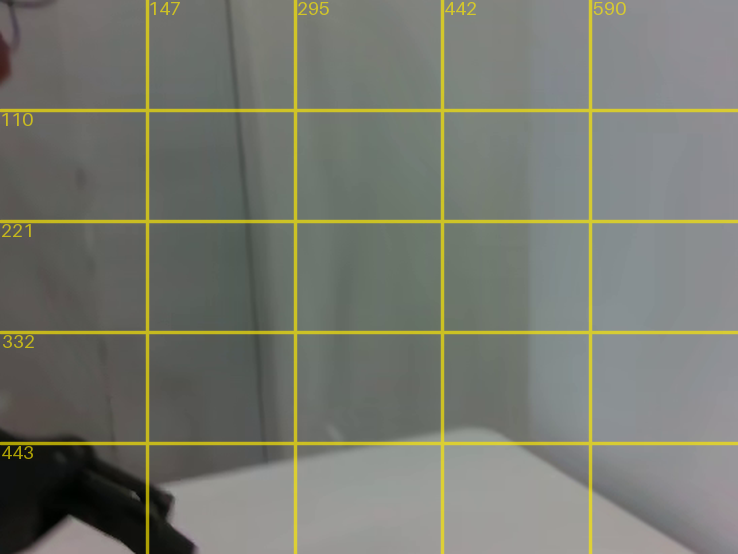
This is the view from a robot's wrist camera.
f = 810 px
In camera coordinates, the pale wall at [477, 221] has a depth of 2.6 feet.
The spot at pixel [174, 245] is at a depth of 4.9 feet.
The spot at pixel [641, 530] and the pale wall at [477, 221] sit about 1.1 feet from each other.
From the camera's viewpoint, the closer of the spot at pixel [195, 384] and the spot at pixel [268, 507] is the spot at pixel [268, 507].
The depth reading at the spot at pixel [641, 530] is 2.0 feet.
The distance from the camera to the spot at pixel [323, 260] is 3.9 feet.
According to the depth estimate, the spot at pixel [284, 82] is 4.1 feet from the camera.
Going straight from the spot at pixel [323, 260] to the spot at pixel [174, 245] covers 1.4 feet.
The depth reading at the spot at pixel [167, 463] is 5.1 feet.
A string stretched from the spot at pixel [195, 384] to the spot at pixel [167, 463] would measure 0.5 feet.
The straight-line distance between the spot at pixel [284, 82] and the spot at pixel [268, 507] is 2.5 feet.
